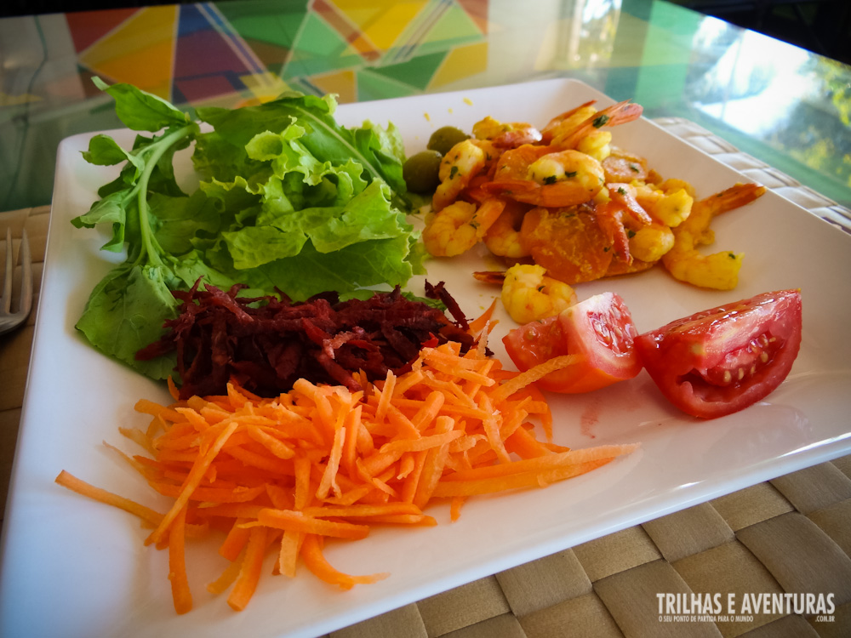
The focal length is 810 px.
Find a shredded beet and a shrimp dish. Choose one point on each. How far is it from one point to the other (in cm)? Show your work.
Shredded beet: at (299, 338), depth ≈ 26.8 cm
Shrimp dish: at (573, 210), depth ≈ 33.5 cm
Difference in the image plane ≈ 11.5 cm
Depth difference = 33.5 − 26.8 = 6.7 cm
Straight-line distance = √(difference in the image plane² + depth difference²) = √(11.5² + 6.7²) = 13.3 cm
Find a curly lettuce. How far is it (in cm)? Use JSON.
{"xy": [242, 211], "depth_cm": 32.5}
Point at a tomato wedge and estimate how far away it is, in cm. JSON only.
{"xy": [724, 353], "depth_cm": 26.1}
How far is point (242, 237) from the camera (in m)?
0.314
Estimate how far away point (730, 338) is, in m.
0.262
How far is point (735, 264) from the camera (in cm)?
31.8
